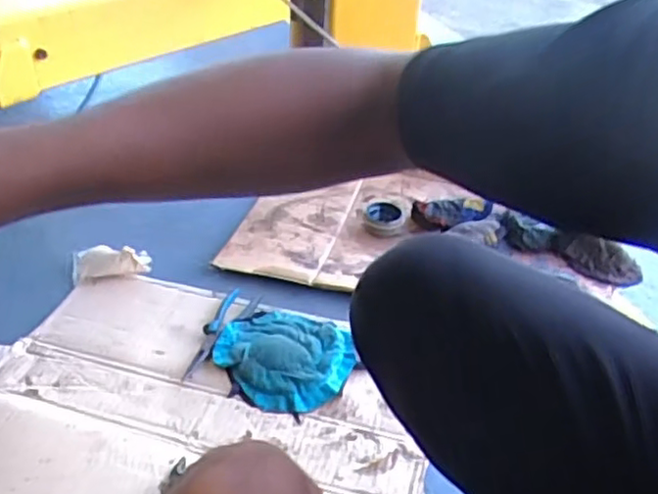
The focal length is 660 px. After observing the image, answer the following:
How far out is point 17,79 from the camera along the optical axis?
80.8cm

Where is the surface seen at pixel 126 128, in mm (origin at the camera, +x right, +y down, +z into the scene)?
(-114, -67, 371)

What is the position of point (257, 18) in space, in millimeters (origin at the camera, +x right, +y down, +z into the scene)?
(-130, -412, 1184)

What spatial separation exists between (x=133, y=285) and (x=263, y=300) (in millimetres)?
212

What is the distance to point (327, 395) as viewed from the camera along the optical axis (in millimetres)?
871

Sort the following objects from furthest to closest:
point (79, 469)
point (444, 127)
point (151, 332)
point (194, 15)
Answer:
1. point (194, 15)
2. point (151, 332)
3. point (79, 469)
4. point (444, 127)

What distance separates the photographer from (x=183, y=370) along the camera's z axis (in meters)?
0.913

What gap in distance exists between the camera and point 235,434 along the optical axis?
2.712 ft

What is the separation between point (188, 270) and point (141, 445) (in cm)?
36.6

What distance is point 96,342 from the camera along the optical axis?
3.068ft

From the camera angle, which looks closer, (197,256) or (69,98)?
(69,98)

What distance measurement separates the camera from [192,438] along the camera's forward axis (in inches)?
32.11

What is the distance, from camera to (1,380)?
0.868 metres

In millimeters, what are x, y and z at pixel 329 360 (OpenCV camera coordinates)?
(1, 155, 903)

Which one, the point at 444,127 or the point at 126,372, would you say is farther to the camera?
the point at 126,372

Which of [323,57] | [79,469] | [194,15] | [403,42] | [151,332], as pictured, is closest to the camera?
[323,57]

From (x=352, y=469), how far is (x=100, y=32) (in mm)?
800

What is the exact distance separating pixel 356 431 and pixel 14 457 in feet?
1.354

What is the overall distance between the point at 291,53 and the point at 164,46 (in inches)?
33.98

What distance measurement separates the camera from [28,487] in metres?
0.752

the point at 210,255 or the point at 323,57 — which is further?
the point at 210,255

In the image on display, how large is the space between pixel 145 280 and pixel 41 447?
1.114 ft

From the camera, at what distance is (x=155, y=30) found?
1.109 meters
